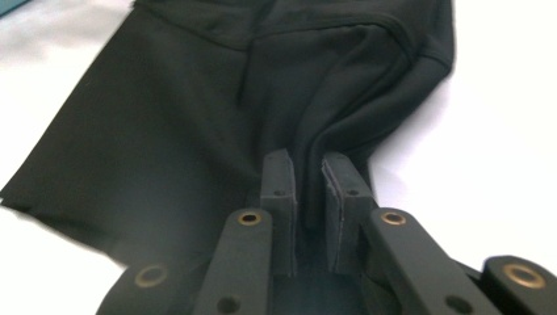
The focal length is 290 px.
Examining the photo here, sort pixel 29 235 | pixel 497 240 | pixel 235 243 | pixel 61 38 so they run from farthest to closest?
pixel 61 38 > pixel 29 235 > pixel 497 240 > pixel 235 243

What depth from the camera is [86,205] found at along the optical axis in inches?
5.40

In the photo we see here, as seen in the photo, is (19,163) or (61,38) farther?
(61,38)

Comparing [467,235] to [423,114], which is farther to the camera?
[423,114]

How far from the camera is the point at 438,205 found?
0.133m

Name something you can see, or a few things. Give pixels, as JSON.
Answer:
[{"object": "black cloth", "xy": [197, 99]}]

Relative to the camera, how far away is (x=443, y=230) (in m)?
0.128

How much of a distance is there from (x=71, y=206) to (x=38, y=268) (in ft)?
0.117

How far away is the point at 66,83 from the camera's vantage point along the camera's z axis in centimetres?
19.4

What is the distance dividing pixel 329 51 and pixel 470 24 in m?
0.107

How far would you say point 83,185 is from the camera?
146mm

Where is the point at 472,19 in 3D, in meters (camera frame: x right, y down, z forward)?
(0.127, -0.090, 0.185)

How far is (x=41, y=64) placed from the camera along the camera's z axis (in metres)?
0.208

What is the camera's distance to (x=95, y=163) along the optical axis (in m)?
0.154

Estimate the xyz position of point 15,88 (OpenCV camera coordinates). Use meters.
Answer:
(-0.185, -0.048, 0.199)

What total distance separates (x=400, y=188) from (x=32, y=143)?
0.213 meters

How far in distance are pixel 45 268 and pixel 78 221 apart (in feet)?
0.109

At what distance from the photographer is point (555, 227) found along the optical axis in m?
0.121
